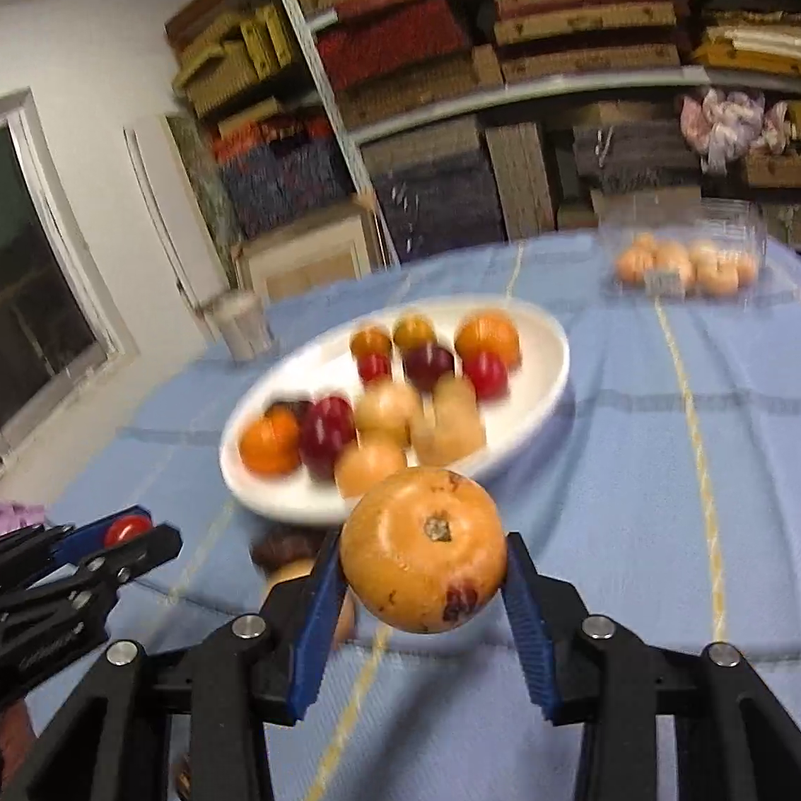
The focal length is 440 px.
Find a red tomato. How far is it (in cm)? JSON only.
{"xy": [485, 368], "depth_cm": 28.2}
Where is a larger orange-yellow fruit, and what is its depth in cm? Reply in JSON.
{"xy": [422, 547], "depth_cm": 10.5}
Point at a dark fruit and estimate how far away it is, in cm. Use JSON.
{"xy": [426, 362], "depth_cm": 30.6}
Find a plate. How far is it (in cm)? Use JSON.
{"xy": [324, 365], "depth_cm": 39.7}
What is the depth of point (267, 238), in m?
1.47
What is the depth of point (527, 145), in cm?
108.7
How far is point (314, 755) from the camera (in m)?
0.14
